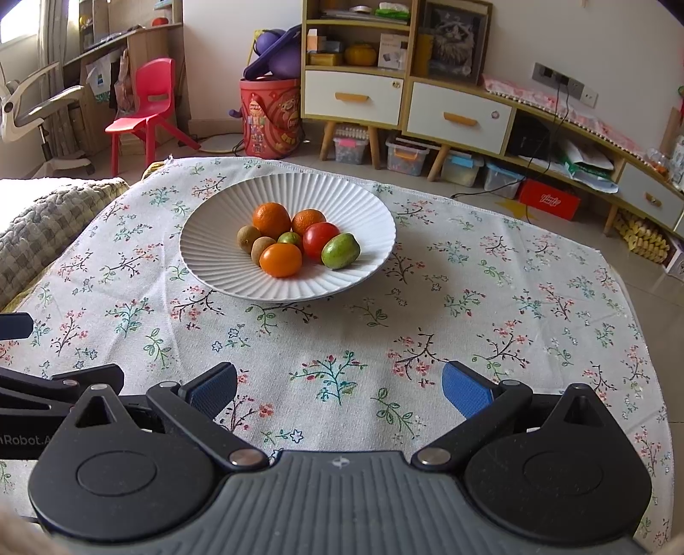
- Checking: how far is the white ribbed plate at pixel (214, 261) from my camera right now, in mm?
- 274 millimeters.
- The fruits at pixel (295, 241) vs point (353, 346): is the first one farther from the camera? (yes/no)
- Yes.
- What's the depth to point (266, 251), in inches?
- 10.5 inches.
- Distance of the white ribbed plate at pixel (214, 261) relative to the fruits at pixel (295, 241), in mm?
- 77 millimeters.
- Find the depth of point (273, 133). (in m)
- 1.156 meters.
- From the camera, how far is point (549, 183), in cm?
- 102.3 centimeters.
